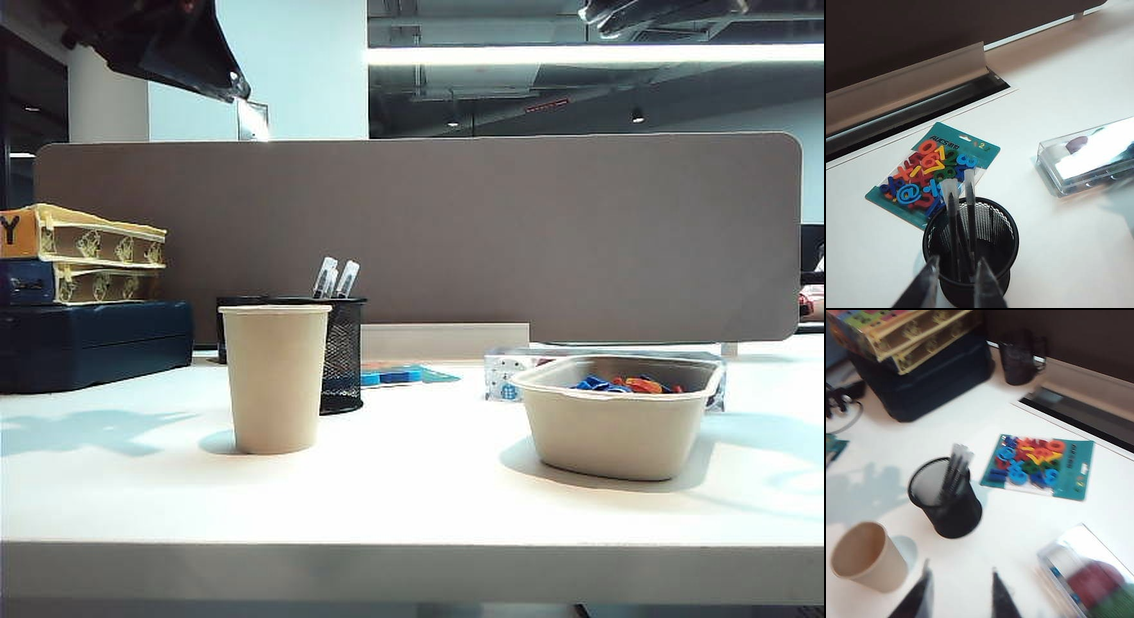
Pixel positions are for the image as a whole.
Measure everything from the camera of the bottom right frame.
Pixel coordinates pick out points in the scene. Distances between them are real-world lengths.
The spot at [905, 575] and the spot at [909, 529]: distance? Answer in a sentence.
Going straight from the spot at [905, 575] to the spot at [909, 529] covers 3.2 inches.

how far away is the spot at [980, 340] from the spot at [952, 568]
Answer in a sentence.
As the crow flies, the spot at [952, 568] to the spot at [980, 340] is 19.8 inches.

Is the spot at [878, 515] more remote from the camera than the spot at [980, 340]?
No

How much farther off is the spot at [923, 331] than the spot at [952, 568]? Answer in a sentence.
The spot at [923, 331] is farther from the camera than the spot at [952, 568] by 8.0 inches.

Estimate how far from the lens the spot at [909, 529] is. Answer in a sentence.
Along the camera's viewing axis, the spot at [909, 529] is 19.1 inches out.

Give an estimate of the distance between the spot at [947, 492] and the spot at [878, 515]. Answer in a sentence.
The 3D distance between the spot at [947, 492] and the spot at [878, 515] comes to 6.1 inches.

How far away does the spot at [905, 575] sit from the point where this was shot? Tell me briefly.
The spot at [905, 575] is at a depth of 16.8 inches.

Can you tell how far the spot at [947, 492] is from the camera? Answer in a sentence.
Seen from the camera, the spot at [947, 492] lies at a depth of 17.5 inches.

